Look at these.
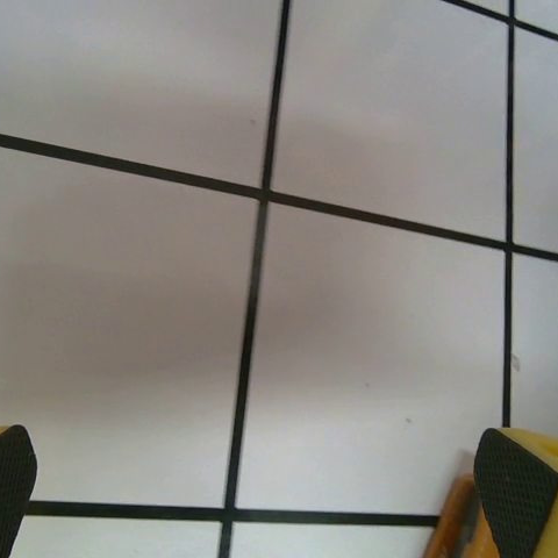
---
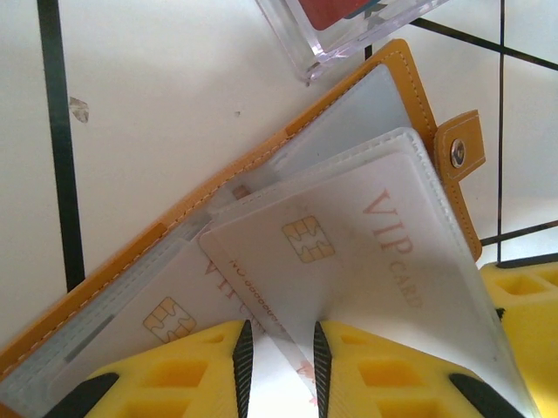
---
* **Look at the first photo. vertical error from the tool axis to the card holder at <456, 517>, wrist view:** Down by 7 centimetres
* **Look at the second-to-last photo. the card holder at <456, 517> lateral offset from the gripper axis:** Right by 7 centimetres
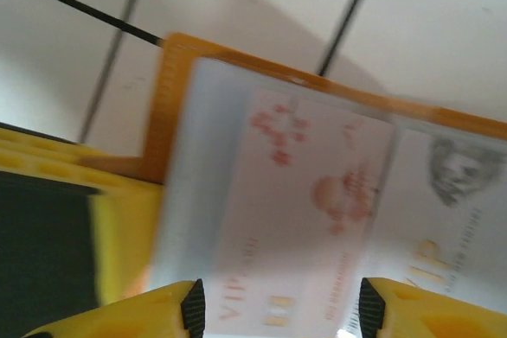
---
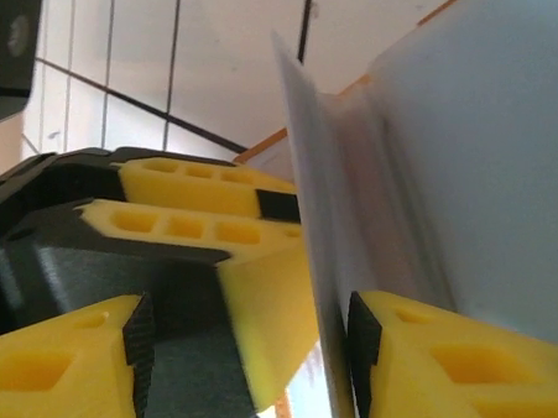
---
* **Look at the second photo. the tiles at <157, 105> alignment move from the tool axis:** Left by 3 centimetres and up by 6 centimetres
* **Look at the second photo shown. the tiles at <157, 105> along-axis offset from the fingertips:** 2 centimetres
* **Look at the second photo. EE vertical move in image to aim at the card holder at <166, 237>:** Up
